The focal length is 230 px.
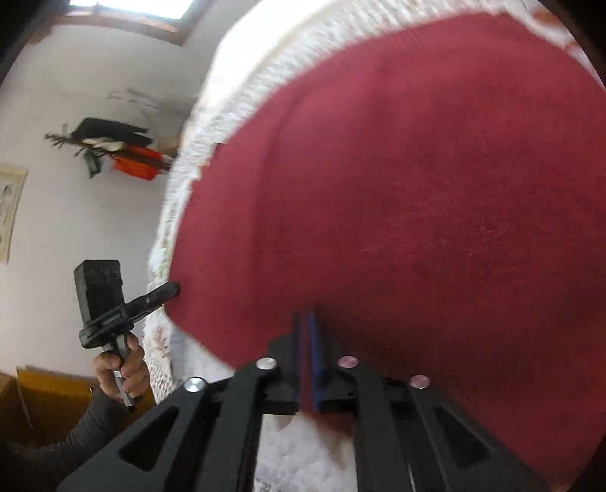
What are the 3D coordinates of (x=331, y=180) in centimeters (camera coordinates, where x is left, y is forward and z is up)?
(-1.8, 14.0, 4.9)

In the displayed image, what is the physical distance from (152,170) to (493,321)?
2300 millimetres

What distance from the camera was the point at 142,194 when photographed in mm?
1715

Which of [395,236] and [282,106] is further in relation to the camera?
[282,106]

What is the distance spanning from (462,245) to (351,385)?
0.072 meters

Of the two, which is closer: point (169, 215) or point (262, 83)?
point (262, 83)

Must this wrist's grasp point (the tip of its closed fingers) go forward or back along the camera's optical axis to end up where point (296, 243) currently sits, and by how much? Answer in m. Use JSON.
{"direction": "forward", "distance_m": 0.025}

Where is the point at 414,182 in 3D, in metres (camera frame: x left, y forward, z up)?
(-0.055, 0.101, 0.038)

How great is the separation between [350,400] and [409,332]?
44 millimetres

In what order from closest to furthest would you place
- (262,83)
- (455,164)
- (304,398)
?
(455,164) < (304,398) < (262,83)

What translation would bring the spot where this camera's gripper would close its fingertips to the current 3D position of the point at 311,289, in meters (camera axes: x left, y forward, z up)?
(-0.004, 0.010, 0.018)

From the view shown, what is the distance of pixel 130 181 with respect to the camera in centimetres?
162.5

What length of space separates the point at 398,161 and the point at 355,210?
0.037 m

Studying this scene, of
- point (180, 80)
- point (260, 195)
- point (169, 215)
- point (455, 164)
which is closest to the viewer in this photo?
point (455, 164)

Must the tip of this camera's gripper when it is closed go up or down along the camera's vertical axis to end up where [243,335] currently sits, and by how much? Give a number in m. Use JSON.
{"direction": "down", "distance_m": 0.025}

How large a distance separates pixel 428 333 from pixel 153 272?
653 mm

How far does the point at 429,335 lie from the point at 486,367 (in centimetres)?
3.1

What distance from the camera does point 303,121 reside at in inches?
6.58

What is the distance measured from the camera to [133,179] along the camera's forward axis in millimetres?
1644

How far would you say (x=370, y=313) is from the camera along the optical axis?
0.356 ft

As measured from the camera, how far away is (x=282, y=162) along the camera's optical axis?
178 mm

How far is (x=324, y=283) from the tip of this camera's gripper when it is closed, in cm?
2.5

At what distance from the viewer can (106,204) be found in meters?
1.480

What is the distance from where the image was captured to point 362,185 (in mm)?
123

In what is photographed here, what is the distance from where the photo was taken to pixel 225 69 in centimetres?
58.7

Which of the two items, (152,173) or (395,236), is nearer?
(395,236)

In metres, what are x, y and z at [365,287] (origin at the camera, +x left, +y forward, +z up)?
(-0.031, 0.113, -0.014)
